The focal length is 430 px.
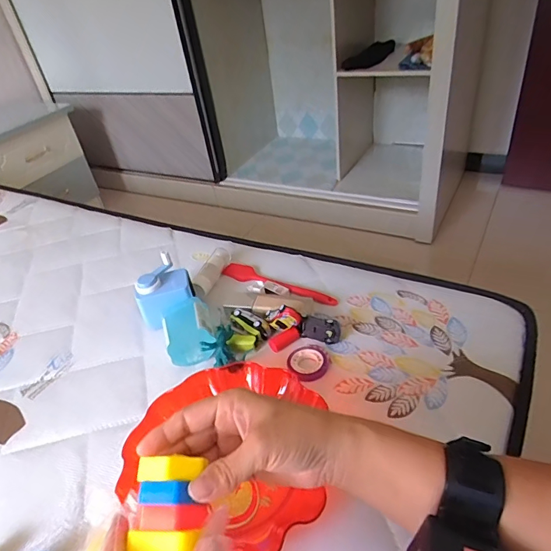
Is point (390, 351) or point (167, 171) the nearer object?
point (390, 351)

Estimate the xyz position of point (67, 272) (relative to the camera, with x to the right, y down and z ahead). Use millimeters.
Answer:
(-368, -5, 750)

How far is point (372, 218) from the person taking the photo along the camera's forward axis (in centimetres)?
141.6

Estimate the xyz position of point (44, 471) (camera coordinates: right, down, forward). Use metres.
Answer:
(-0.252, 0.214, 0.462)

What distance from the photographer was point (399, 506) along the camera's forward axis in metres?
0.29

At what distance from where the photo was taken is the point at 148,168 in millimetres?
1774

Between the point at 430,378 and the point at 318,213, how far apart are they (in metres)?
1.07

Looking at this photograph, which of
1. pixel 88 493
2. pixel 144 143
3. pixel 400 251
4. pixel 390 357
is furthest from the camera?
pixel 144 143

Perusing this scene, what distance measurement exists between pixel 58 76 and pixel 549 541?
6.271 ft

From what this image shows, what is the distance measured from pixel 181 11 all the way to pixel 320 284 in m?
1.04

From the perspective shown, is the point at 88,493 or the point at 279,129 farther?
the point at 279,129

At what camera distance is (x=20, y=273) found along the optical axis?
76.3 cm

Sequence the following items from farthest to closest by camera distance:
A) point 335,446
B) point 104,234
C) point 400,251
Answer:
point 400,251, point 104,234, point 335,446

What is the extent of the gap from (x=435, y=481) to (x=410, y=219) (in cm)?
116.0

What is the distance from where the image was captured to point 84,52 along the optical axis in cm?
150.1

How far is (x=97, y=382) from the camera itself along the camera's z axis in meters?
0.55

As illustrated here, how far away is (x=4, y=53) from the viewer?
60.58 inches

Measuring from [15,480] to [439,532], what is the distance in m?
0.43

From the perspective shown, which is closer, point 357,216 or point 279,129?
point 357,216

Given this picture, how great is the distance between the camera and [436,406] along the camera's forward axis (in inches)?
18.16

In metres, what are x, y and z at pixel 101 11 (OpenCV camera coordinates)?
(-0.555, -0.839, 1.350)

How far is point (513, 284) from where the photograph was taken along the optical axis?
4.323 feet

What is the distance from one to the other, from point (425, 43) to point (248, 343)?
1.07 metres
